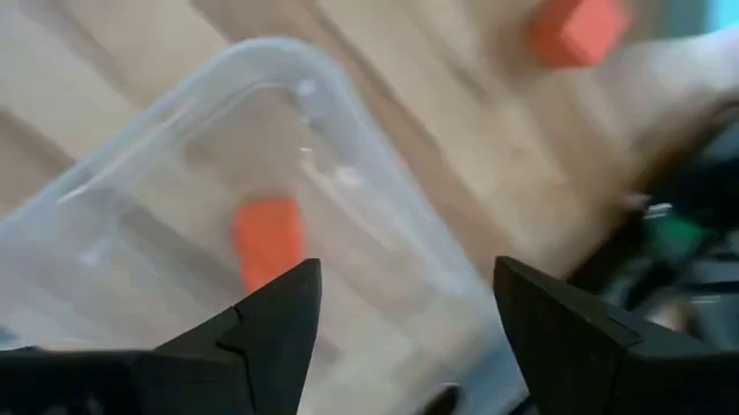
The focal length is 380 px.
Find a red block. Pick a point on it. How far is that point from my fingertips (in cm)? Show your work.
Where the fingertips would meet: pixel (413, 271), depth ~ 10.9 cm
Red block: pixel (579, 28), depth ~ 19.2 cm
Forward = object depth - fingertip depth = 19.2 - 10.9 = 8.3 cm
Right of the fingertips ~ 9.4 cm
Down from the fingertips ~ -11.2 cm
Total distance = sqrt(forward**2 + right**2 + down**2) = sqrt(8.3**2 + 9.4**2 + (-11.2)**2) = 16.8 cm
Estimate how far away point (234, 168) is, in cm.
19.5
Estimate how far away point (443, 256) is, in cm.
25.1
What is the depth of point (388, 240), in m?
0.235
